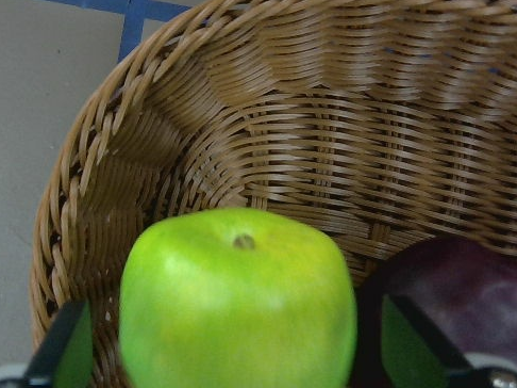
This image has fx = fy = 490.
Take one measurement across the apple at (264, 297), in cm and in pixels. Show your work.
Actual size ≈ 8.4 cm
Opposite edges: (119, 297), (354, 297)
Apparent size = 354 - 119 = 235 px
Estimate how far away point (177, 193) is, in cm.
24.3
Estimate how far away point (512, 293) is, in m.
0.180
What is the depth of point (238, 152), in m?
0.242
